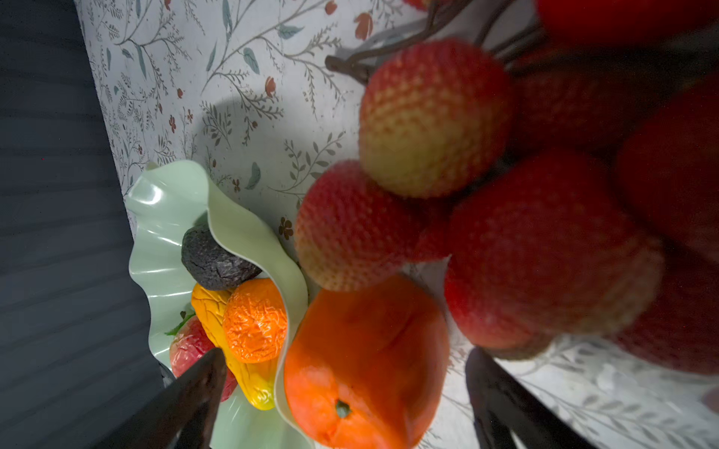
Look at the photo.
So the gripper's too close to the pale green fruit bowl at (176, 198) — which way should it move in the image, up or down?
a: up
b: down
b
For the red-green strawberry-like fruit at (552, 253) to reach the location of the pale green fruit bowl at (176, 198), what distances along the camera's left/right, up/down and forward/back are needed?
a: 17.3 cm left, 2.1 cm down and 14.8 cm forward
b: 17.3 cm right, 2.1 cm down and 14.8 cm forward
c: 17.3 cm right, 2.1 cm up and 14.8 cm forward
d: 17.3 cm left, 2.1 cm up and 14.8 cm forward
d
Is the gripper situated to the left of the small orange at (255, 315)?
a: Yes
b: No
b
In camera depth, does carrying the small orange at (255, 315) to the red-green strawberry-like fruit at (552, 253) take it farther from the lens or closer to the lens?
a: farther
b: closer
b
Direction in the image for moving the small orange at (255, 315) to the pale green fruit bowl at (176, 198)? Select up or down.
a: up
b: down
a
